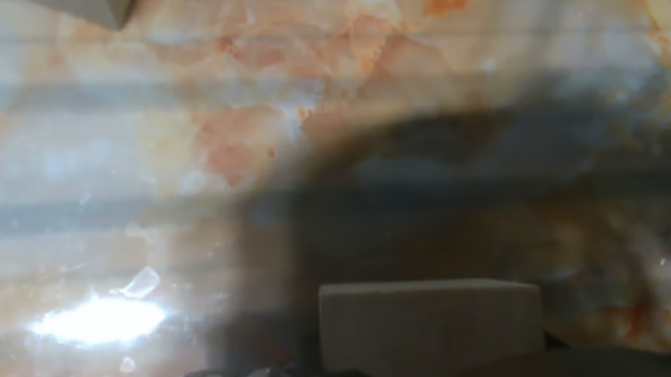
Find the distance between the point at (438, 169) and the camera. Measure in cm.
27.9 centimeters.
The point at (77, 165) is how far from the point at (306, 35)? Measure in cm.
10.3 centimeters.
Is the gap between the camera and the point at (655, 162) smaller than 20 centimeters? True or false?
False.
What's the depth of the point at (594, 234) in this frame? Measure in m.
0.288 meters.
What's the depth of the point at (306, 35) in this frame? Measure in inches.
10.9 inches.
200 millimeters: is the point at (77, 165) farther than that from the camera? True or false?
True.
